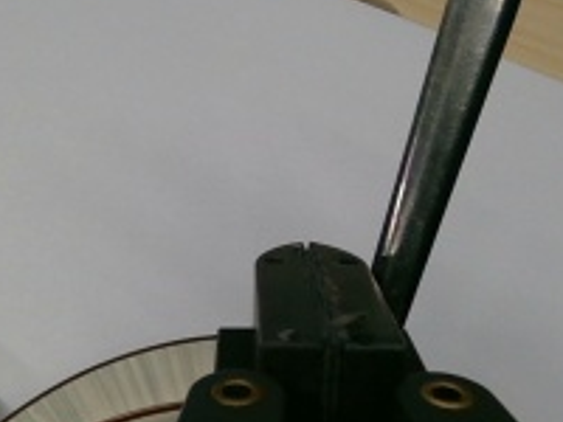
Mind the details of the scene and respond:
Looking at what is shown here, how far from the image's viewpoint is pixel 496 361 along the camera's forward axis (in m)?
0.19

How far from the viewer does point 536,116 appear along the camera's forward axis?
25.3 centimetres

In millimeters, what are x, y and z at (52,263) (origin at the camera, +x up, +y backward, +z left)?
(-18, -206, 79)

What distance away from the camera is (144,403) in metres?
0.14

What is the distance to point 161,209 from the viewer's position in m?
0.22

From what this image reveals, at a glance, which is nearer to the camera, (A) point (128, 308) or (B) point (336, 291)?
(B) point (336, 291)

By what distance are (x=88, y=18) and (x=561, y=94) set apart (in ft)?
0.69

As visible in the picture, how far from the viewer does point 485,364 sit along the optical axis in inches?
7.45

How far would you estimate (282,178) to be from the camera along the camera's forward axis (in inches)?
9.08

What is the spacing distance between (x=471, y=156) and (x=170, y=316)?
0.424 ft

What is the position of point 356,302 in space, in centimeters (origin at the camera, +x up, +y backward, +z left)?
(-1.3, -8.9, -1.1)

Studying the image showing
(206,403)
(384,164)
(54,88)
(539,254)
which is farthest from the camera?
(54,88)

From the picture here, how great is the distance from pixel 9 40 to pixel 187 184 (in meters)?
0.12

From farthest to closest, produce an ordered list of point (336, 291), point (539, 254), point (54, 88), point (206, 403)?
point (54, 88) > point (539, 254) > point (336, 291) > point (206, 403)

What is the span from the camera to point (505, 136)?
0.25 metres

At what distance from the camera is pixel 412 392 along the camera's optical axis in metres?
0.07

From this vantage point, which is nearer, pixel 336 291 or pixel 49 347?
pixel 336 291

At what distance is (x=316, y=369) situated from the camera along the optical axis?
0.08 m

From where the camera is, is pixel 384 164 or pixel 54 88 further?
pixel 54 88

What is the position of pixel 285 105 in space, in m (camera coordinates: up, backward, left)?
(0.043, -0.254, -0.001)

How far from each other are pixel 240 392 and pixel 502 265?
0.16 meters

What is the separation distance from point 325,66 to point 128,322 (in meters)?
0.14

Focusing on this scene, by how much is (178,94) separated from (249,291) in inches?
3.87
